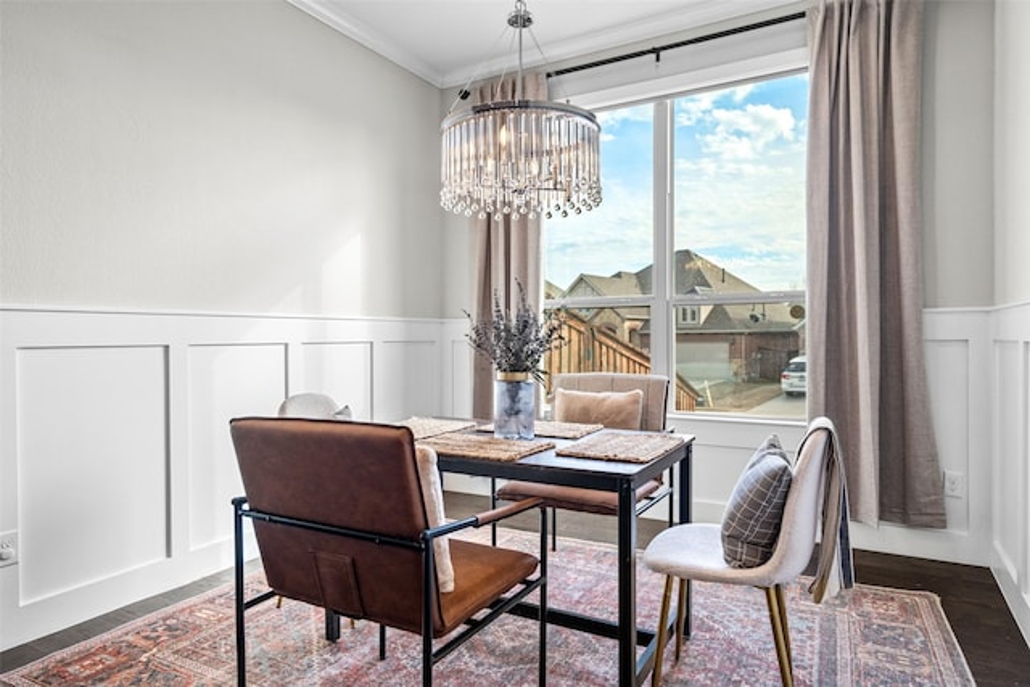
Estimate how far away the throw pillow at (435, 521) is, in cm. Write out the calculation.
Edge pixels: (424, 445), (449, 592)
Real span ~ 34.2 cm
Apparent span = sqrt((449 - 424)**2 + (592 - 445)**2) = 149 px
Focal length ~ 650 px
Distance from the camera = focal length * real span / apparent span = 650 * 34.2 / 149 = 149.2 cm
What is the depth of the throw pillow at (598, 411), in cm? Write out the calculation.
Edge pixels: (553, 408), (642, 409)
Real span ~ 38.9 cm
Apparent span = sqrt((642 - 553)**2 + (409 - 408)**2) = 89 px
Distance from the camera = focal length * real span / apparent span = 650 * 38.9 / 89 = 284.1 cm
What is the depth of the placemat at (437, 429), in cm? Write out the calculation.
Edge pixels: (398, 422), (476, 422)
Real span ~ 31.6 cm
Apparent span = 476 - 398 = 78 px
Distance from the camera = focal length * real span / apparent span = 650 * 31.6 / 78 = 263.3 cm
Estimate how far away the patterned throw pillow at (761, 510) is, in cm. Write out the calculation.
Edge pixels: (773, 435), (740, 569)
Real span ~ 36.4 cm
Apparent span = sqrt((773 - 740)**2 + (569 - 435)**2) = 138 px
Distance from the camera = focal length * real span / apparent span = 650 * 36.4 / 138 = 171.4 cm
